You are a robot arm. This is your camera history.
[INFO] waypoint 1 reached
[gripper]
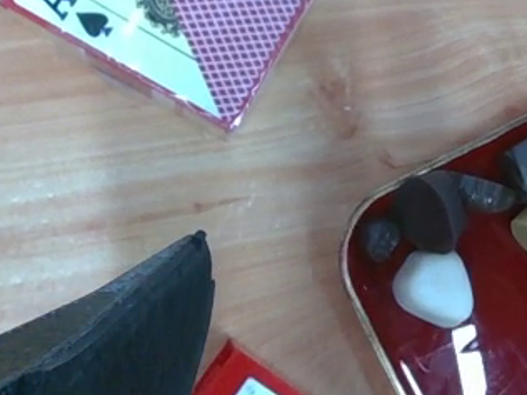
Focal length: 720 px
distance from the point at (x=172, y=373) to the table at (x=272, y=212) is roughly 16.1 cm
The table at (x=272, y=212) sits 28.4 cm from the camera.
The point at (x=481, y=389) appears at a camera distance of 28.6 cm.
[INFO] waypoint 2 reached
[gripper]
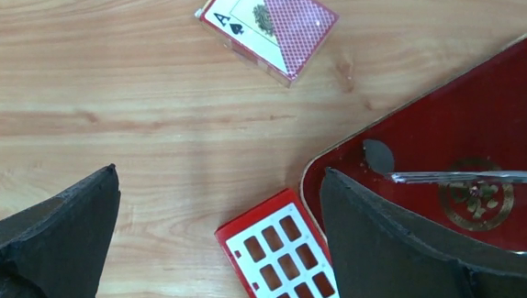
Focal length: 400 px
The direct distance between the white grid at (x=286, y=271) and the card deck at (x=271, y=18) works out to 18.8 cm.
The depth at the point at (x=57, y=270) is 8.9 cm.
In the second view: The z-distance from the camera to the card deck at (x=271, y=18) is 30.6 cm.
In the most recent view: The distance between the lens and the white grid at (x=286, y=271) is 27.8 cm.
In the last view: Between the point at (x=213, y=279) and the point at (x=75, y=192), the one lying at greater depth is the point at (x=213, y=279).
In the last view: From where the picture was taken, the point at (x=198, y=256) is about 30.8 cm away.
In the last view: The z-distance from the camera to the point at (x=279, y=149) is 31.8 cm.
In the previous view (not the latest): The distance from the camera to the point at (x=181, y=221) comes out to 28.0 cm.
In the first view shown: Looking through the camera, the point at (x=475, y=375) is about 28.6 cm away.
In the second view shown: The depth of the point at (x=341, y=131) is 32.1 cm.
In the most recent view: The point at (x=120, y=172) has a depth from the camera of 31.1 cm.
